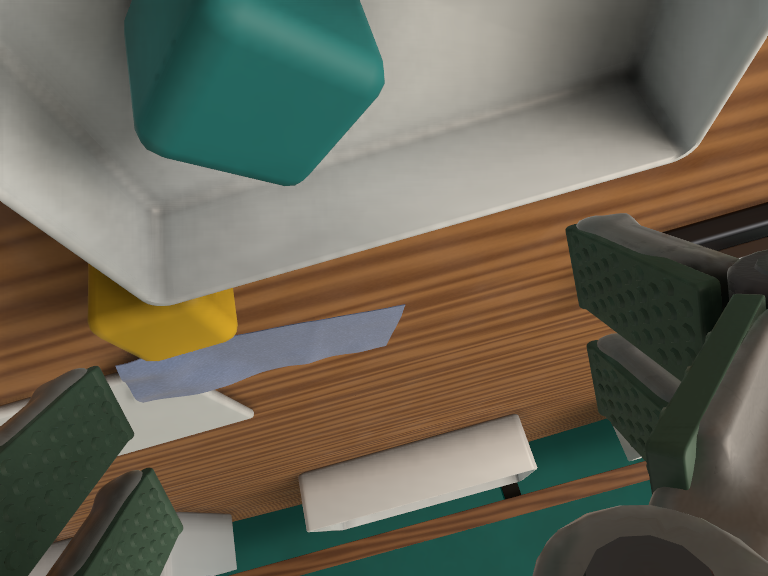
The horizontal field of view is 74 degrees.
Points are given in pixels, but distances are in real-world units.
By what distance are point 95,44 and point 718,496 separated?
180 mm

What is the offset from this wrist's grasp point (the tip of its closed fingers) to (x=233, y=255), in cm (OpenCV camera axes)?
(-5.4, -3.8, 7.8)

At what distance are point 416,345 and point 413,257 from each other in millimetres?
166

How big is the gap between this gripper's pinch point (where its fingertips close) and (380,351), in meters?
0.336

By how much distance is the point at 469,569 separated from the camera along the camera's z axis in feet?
6.023

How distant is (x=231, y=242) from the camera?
207 millimetres

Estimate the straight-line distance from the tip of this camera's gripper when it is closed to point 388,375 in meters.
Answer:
0.412

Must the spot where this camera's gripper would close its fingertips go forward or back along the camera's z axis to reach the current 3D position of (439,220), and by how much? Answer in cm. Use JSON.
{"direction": "forward", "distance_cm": 7.2}

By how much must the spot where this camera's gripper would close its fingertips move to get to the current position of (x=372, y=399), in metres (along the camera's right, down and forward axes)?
(-0.007, 0.106, 0.477)

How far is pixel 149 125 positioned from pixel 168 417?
386 millimetres

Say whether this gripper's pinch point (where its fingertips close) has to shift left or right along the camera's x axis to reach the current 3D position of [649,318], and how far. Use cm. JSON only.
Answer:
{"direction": "right", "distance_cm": 5.3}

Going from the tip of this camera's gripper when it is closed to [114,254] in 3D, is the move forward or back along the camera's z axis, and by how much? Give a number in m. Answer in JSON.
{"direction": "forward", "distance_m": 0.051}

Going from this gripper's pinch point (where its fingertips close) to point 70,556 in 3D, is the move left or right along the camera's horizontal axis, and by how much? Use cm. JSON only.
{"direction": "left", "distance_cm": 5.8}

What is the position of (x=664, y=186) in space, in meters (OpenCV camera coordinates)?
(0.174, -0.063, 0.319)

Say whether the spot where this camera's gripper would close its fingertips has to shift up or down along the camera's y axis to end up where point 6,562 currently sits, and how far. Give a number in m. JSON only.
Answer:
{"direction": "down", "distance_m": 0.020}

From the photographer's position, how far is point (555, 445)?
1965 mm

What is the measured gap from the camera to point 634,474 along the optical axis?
4.807 feet

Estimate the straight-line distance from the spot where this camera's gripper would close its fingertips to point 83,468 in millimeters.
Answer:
61

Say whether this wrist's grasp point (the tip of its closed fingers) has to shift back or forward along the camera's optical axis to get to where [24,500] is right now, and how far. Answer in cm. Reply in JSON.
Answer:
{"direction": "back", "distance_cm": 3.6}

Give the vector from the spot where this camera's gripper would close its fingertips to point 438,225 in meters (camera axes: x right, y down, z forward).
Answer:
(0.027, -0.049, 0.072)
